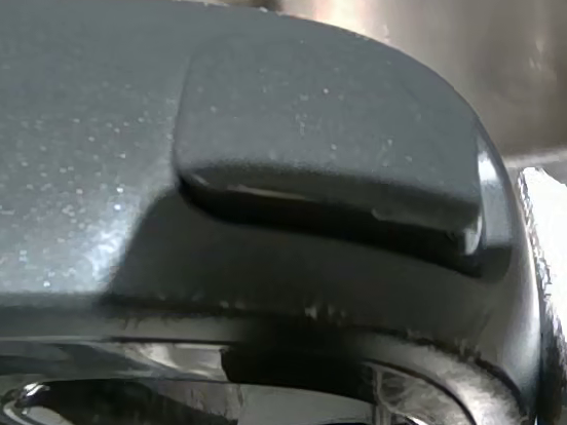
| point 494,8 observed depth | 40.7 centimeters |
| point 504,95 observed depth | 47.7 centimeters |
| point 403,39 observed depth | 42.0 centimeters |
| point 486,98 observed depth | 47.9 centimeters |
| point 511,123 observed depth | 50.9 centimeters |
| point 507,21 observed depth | 41.5 centimeters |
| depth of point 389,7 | 39.8 centimeters |
